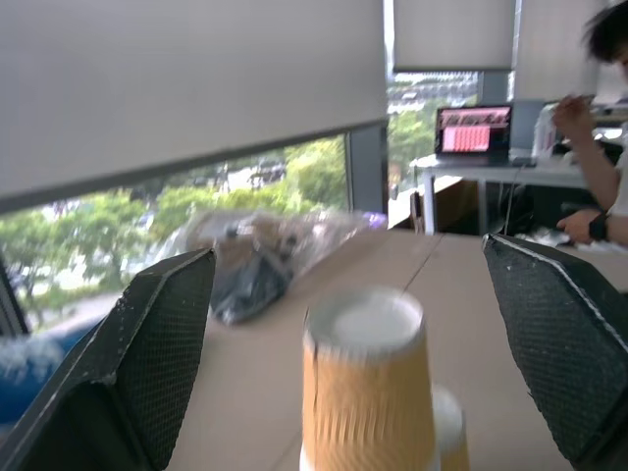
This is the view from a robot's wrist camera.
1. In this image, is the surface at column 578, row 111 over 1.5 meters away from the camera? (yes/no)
no
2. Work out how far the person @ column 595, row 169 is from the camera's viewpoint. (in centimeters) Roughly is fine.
92 centimeters
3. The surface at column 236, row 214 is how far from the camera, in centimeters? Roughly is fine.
60 centimeters
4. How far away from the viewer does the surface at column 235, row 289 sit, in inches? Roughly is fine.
20 inches
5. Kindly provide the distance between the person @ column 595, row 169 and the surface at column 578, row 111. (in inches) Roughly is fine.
6 inches
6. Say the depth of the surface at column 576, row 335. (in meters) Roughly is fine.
0.07 meters
